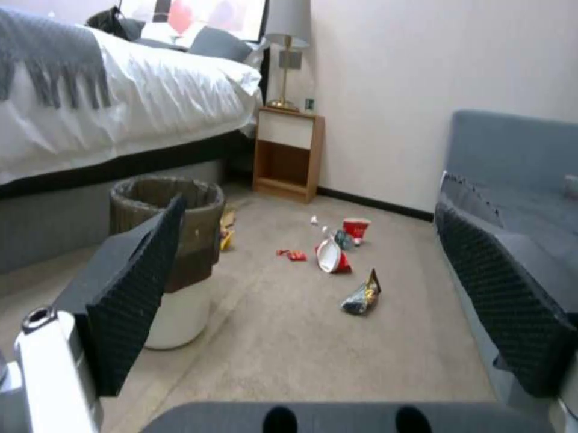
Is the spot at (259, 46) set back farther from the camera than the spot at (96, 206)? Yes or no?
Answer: yes
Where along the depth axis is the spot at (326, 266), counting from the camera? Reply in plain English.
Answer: I'd say 3.7 feet.
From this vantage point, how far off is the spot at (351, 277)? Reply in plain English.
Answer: Approximately 3.6 feet.
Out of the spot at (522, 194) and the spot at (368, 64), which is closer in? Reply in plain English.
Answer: I'd say the spot at (522, 194).
